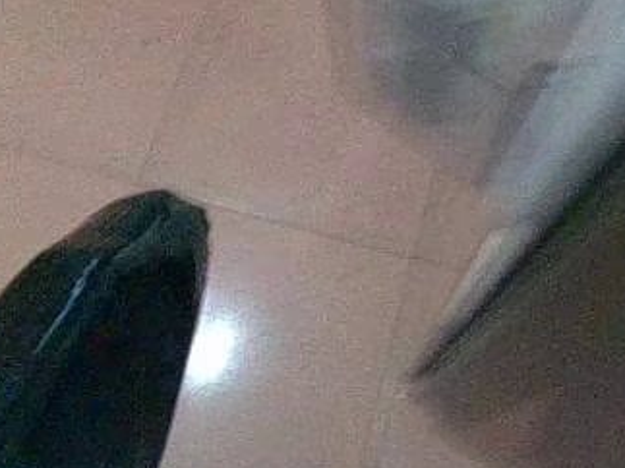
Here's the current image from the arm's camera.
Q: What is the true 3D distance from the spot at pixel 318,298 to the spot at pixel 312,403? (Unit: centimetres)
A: approx. 9.9 cm
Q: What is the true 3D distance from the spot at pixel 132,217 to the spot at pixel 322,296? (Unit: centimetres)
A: approx. 69.0 cm
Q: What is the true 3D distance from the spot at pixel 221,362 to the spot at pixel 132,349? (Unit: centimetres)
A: approx. 69.3 cm
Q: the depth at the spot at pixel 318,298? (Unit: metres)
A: approx. 0.776 m
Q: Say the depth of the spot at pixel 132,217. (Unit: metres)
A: approx. 0.090 m
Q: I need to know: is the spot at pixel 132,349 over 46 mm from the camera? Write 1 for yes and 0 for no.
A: 1
